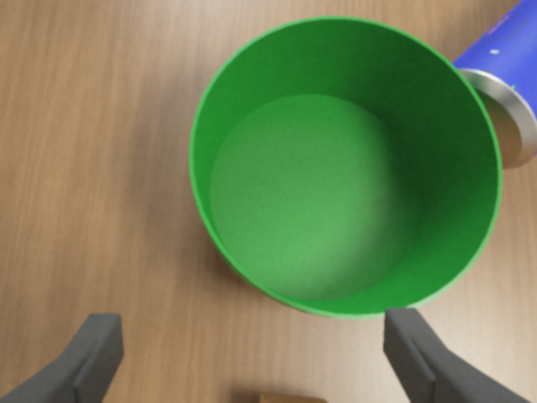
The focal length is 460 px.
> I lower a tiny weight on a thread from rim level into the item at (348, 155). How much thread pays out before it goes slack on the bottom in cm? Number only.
5.1
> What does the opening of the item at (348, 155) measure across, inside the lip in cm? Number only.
10.7
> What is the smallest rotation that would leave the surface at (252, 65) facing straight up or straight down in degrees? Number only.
87
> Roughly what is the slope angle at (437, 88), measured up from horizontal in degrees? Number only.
88
